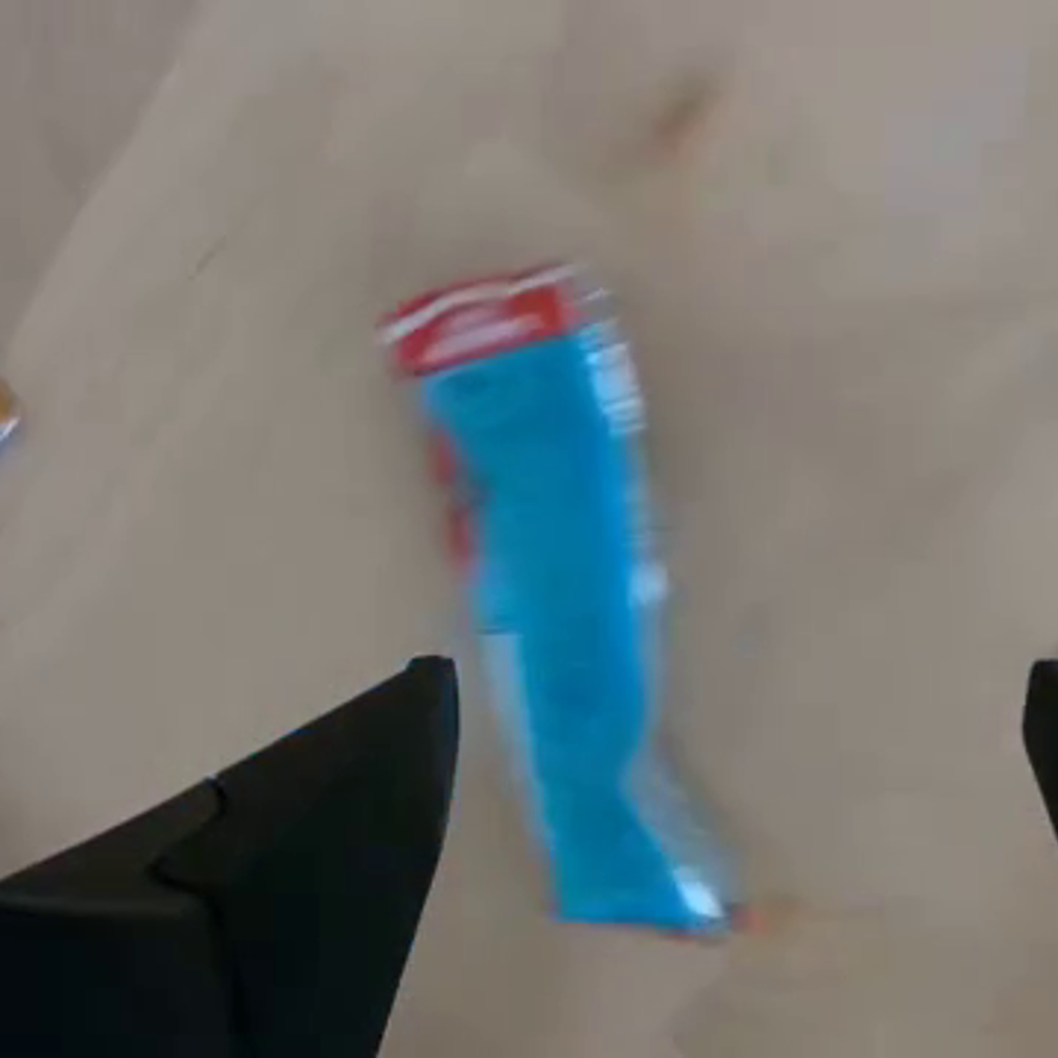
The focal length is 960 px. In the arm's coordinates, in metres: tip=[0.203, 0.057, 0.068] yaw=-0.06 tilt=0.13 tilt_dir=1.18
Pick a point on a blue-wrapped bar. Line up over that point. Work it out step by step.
Blue-wrapped bar: pixel (565, 601)
Where the gripper would land: (692, 533)
Offset right in the image ≈ -0.024 m
Offset up in the image ≈ -0.007 m
Image right, in the arm's axes = (cos(yaw), sin(yaw)) = (cos(-0.06), sin(-0.06)) = (0.998, -0.060)
Image up, in the arm's axes = (-sin(yaw), cos(yaw)) = (0.060, 0.998)
Move = offset right * image right + offset up * image up = -0.024 * (0.998, -0.060) + (-0.007) * (0.060, 0.998) = (-0.024, -0.006) m
Target = tip + move = (0.203, 0.057) + (-0.024, -0.006) = (0.179, 0.051) m
Length of the move = sqrt((-0.024)^2 + (-0.006)^2) = 0.025 m
Lined up already (within 0.02 m)? 0.025 >= 0.02, so no
